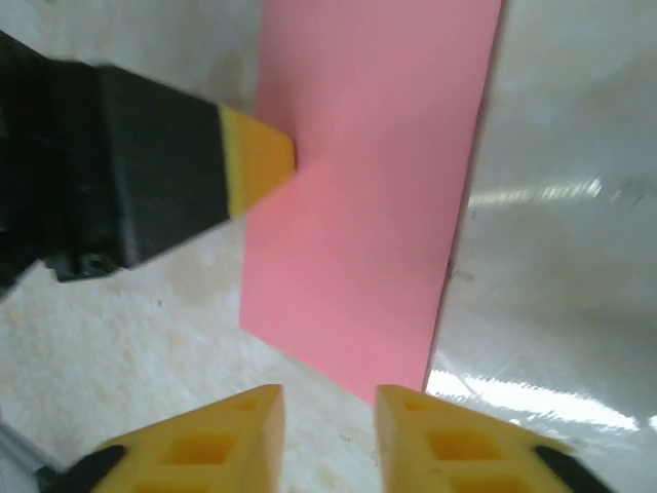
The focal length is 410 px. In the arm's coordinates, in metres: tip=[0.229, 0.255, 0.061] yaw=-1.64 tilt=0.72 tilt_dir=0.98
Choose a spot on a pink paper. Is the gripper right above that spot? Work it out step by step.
Pink paper: pixel (373, 82)
Going straight down, the gripper lands at: (426, 340)
Error right in the image ≈ -0.020 m
Error up in the image ≈ 0.086 m
Image right, in the arm's axes = (cos(yaw), sin(yaw)) = (cos(-1.64), sin(-1.64)) = (-0.069, -0.998)
Image up, in the arm's axes = (-sin(yaw), cos(yaw)) = (0.998, -0.069)
Move = error right * image right + error up * image up = -0.020 * (-0.069, -0.998) + 0.086 * (0.998, -0.069) = (0.087, 0.014) m
Target = tip + move = (0.229, 0.255) + (0.087, 0.014) = (0.316, 0.269) m
Distance to move = sqrt(0.087^2 + 0.014^2) = 0.088 m
Lined up (within 0.02 m)? 0.088 >= 0.02, so no
